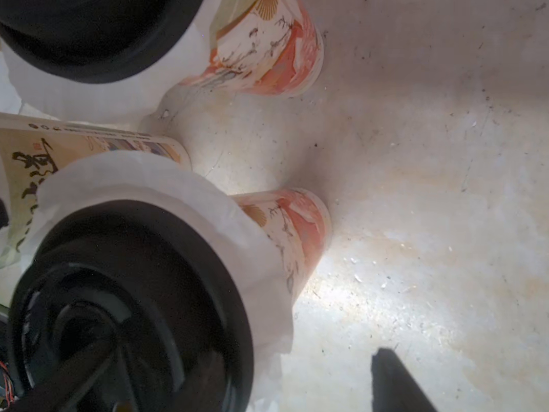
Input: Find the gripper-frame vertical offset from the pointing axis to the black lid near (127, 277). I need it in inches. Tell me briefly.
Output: Shift 0.9 inches up to line up.
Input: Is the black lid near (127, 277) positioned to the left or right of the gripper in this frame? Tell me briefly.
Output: For the black lid near (127, 277), it's left.
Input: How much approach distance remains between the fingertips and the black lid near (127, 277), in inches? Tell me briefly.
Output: About 0.5 inches along the axis.
